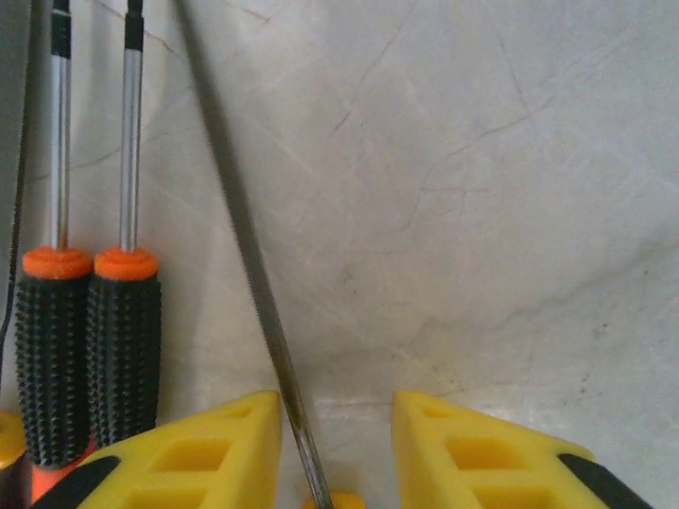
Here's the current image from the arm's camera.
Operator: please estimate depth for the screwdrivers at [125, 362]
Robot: ~0.080m
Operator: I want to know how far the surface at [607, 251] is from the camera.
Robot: ~0.084m
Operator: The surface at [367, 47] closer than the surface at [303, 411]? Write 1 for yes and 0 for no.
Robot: 1
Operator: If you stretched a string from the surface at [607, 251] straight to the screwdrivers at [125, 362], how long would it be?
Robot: ~0.099m
